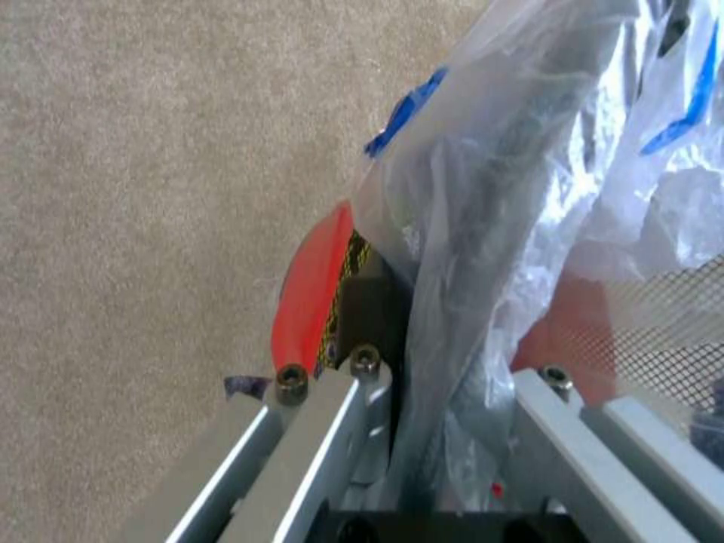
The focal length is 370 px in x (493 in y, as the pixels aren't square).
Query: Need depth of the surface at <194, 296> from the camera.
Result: 41.4 centimetres.
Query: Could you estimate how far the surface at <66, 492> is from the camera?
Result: 34.3 centimetres.
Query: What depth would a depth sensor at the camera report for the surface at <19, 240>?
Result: 35.8 centimetres.
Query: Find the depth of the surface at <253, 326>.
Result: 43.6 centimetres.
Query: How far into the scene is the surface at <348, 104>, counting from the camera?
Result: 52.5 centimetres.
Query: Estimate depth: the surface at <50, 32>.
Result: 38.6 centimetres.
